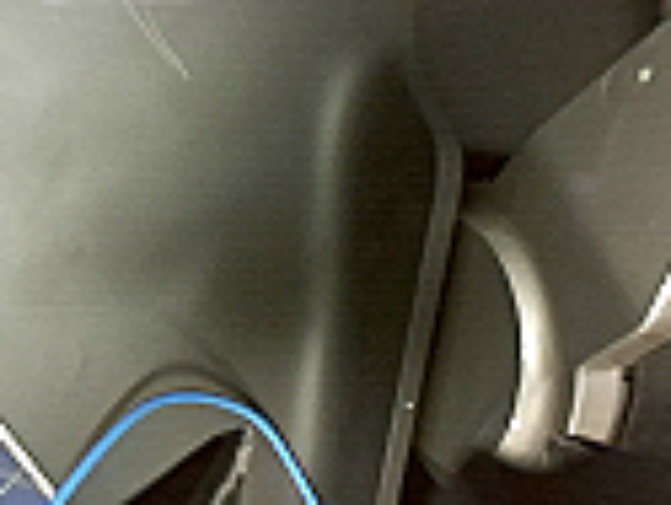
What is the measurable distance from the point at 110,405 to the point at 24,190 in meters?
0.09

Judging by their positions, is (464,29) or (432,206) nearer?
(432,206)

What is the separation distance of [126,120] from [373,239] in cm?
10.3

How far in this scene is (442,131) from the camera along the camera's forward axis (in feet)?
0.58

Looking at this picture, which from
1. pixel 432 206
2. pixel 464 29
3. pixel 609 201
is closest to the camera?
pixel 609 201

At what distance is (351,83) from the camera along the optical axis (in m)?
0.20

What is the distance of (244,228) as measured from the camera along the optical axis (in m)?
0.19

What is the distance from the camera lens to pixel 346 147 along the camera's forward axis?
0.648 feet

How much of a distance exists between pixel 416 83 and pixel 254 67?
6.3 centimetres

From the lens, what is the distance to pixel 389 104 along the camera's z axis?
0.19m

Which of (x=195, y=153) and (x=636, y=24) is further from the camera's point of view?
(x=636, y=24)

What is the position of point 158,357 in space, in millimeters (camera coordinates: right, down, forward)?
(-71, 42, 187)

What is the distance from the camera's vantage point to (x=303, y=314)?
20.5 cm

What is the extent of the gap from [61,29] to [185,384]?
0.454 ft

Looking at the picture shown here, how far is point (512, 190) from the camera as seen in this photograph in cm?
17.3

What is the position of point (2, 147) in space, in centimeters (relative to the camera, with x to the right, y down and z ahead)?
(-11.4, -3.6, 16.1)

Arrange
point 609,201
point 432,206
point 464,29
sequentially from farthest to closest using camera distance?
point 464,29 > point 432,206 > point 609,201

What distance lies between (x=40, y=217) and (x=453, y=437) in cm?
17.2

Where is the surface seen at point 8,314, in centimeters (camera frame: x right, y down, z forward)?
(-11.7, 2.2, 16.6)

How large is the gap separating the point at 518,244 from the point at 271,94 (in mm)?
109

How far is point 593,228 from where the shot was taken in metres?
0.15

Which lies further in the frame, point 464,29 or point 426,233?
point 464,29

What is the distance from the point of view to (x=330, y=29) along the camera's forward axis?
0.20 metres
